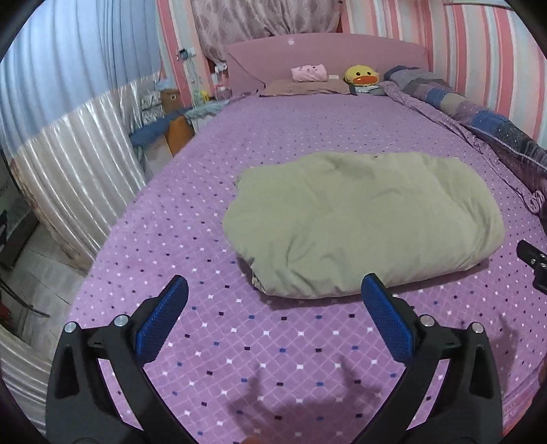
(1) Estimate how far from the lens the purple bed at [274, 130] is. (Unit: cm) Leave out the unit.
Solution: 80.4
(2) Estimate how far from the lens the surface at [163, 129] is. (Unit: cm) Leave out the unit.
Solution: 160.8
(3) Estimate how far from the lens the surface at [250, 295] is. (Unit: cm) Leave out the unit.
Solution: 31.2
